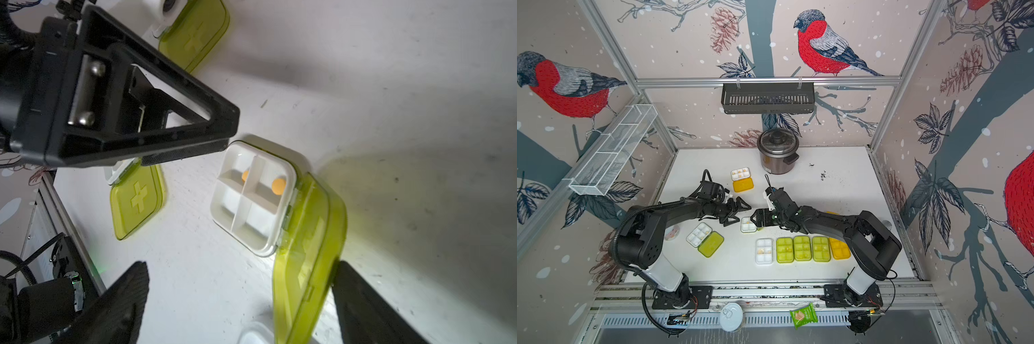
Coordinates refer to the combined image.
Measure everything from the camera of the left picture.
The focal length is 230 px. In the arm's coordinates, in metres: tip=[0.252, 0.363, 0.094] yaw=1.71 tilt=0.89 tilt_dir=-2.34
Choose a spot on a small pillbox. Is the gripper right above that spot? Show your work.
Small pillbox: at (252, 197)
Where the gripper would land: (312, 241)
Gap right in the image ≈ -0.043 m
Gap up in the image ≈ 0.028 m
Image right, in the arm's axes = (cos(yaw), sin(yaw)) = (cos(1.71), sin(1.71)) = (-0.139, 0.990)
Image up, in the arm's axes = (-sin(yaw), cos(yaw)) = (-0.990, -0.139)
Move = gap right × image right + gap up × image up = -0.043 × (-0.139, 0.990) + 0.028 × (-0.990, -0.139) = (-0.022, -0.046) m
New position = tip + move = (0.252, 0.363) + (-0.022, -0.046) = (0.230, 0.317) m
Distance to move = √((-0.022)² + (-0.046)²) = 0.051 m
Lined up (within 0.02 m)? 0.051 ≥ 0.02, so no
